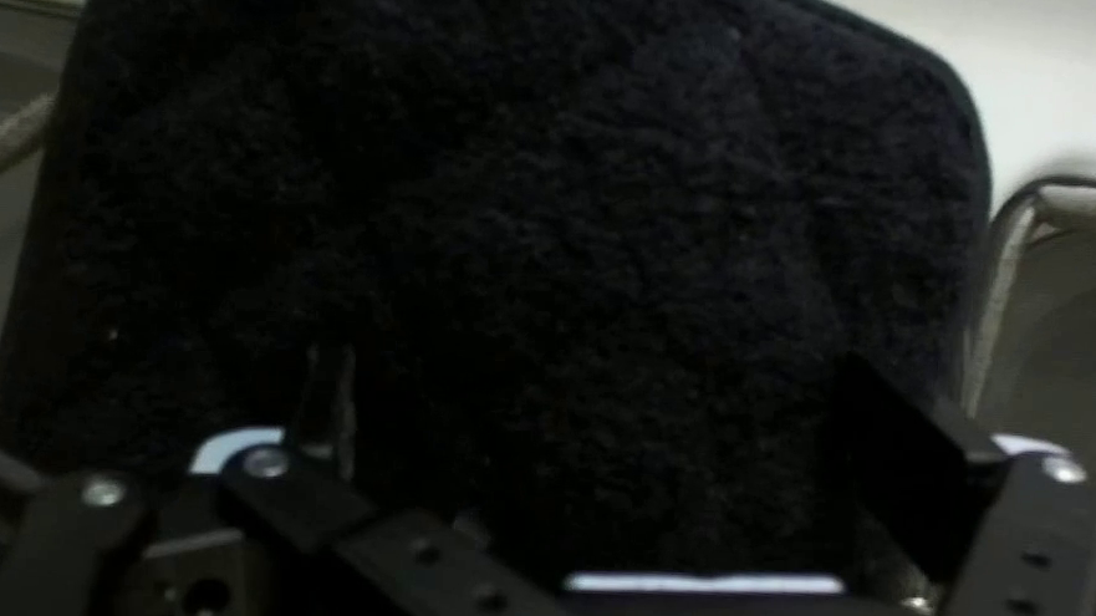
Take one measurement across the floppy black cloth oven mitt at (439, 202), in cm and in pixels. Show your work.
True span ≈ 14.9 cm
Edge pixels: (57, 114), (952, 322)
Span in the image = √((952 − 57)² + (322 − 114)²) = 919 px
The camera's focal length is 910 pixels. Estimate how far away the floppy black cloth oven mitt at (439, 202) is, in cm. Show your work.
Depth = focal length × true span ÷ span in the image = 910 × 14.9 ÷ 919 = 14.8 cm
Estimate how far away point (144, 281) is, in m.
0.147
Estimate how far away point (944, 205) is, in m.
0.149
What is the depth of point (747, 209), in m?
0.148
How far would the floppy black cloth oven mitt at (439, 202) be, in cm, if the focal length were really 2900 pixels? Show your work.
Depth = focal length × true span ÷ span in the image = 2900 × 14.9 ÷ 919 = 47.0 cm
